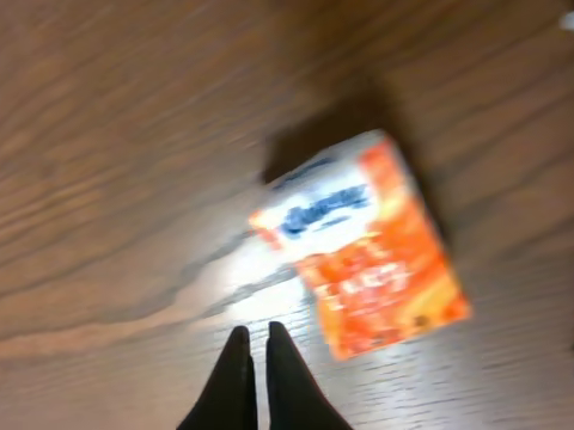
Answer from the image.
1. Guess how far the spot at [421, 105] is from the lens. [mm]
143
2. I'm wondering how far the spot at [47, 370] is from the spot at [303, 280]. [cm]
17.3
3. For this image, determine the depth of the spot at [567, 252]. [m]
0.159
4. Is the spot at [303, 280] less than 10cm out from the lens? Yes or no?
No.
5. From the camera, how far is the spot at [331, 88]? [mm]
143
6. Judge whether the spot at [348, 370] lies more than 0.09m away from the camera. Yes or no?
Yes.
